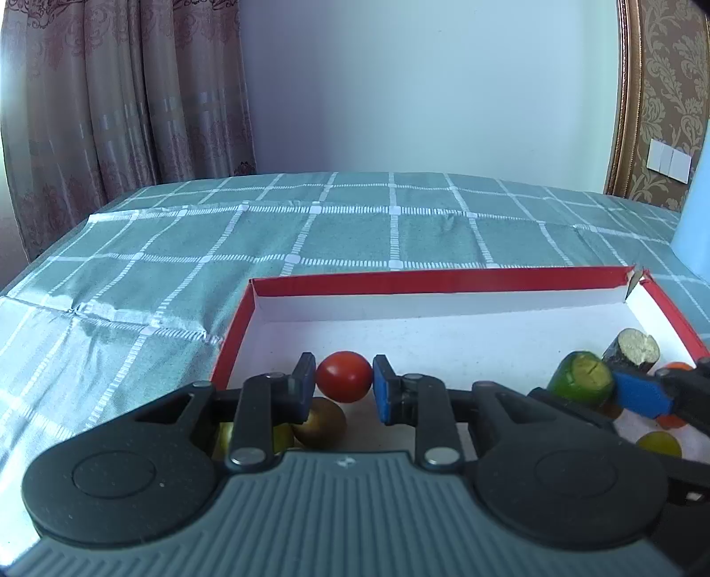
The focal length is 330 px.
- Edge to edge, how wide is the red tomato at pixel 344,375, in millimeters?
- I'd put it at 24 mm.
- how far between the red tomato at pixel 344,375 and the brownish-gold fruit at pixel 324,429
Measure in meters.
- ~0.026 m
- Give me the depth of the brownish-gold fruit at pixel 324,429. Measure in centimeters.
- I'd say 13.3 cm.
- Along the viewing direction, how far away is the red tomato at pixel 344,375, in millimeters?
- Maybe 140 mm.
